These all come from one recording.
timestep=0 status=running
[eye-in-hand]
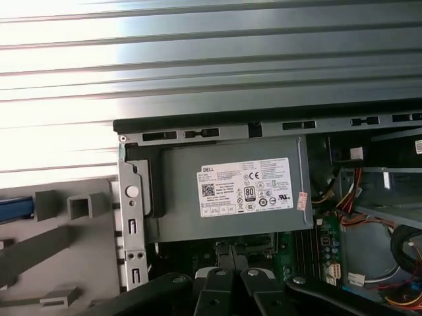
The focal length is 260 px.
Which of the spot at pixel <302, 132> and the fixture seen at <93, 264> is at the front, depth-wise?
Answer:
the spot at pixel <302, 132>
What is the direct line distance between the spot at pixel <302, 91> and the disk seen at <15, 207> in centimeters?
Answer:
40.2 cm
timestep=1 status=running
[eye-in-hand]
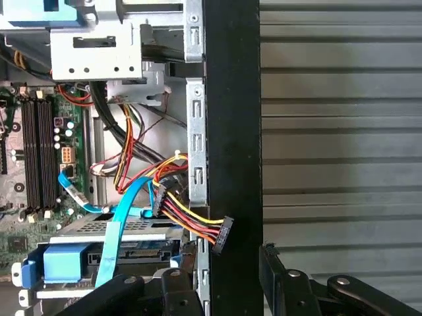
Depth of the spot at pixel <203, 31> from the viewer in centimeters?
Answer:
16.7 cm
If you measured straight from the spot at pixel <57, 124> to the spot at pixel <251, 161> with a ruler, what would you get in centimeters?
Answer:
25.9 cm
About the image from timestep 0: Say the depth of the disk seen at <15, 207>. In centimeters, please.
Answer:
29.6 cm
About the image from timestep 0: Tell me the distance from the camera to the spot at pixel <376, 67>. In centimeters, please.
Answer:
38.5 cm
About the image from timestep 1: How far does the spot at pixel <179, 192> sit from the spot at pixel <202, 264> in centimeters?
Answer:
5.2 cm
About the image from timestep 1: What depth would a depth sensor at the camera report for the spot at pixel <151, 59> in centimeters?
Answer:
19.3 cm
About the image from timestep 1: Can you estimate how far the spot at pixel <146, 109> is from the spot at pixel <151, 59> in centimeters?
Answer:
14.2 cm
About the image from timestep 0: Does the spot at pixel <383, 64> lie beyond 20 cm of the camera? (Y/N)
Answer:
Y
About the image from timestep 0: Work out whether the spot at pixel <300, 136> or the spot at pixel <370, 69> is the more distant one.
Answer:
the spot at pixel <370, 69>
